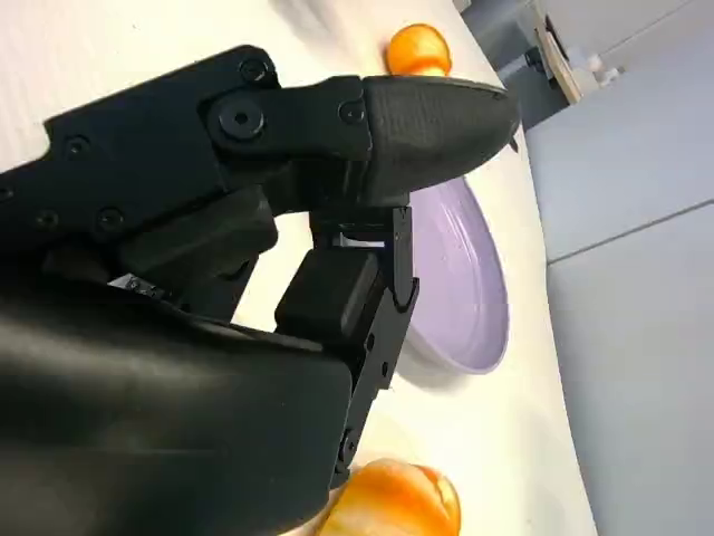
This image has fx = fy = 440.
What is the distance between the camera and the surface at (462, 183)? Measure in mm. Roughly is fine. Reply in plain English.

The distance from the camera to the surface at (462, 183) comes out to 360 millimeters.

